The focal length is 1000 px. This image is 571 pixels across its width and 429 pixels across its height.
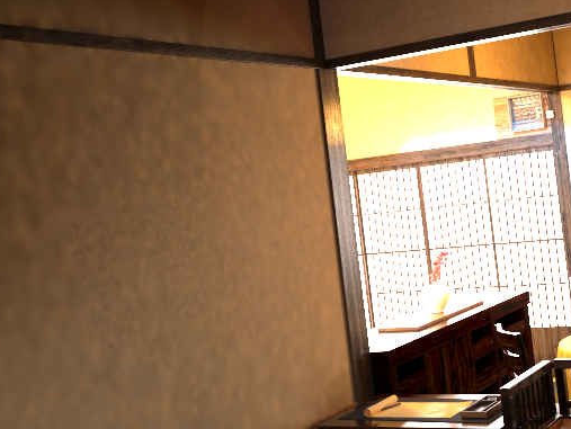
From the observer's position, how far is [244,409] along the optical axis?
14.0 ft

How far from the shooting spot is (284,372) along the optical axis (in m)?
4.54

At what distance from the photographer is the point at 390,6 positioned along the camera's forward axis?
4.85 metres

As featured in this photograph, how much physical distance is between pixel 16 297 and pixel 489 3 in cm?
254

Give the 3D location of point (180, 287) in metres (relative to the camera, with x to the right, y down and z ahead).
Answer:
(-0.41, 0.29, 3.99)

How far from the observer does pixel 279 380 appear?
14.8 feet

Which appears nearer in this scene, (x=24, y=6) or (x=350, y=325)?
(x=24, y=6)

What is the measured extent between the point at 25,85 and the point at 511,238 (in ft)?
25.9

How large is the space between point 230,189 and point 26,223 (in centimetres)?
115

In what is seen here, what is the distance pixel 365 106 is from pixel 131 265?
5861mm

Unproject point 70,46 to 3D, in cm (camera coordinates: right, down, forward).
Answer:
(-76, -60, 360)

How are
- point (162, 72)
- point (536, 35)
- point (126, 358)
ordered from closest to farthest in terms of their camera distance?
point (126, 358) → point (162, 72) → point (536, 35)

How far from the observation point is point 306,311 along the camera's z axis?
4.74 meters

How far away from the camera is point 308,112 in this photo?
16.1 feet

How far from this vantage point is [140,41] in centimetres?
389

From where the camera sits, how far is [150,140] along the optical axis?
3.91 meters

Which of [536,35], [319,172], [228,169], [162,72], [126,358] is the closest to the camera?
[126,358]

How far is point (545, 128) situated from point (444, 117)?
0.95m

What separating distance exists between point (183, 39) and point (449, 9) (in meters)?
1.34

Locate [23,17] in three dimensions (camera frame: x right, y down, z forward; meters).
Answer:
(-0.89, -0.67, 3.43)

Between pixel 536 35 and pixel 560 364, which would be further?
pixel 536 35

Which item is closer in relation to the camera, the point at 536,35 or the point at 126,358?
the point at 126,358

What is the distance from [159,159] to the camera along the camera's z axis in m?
3.95
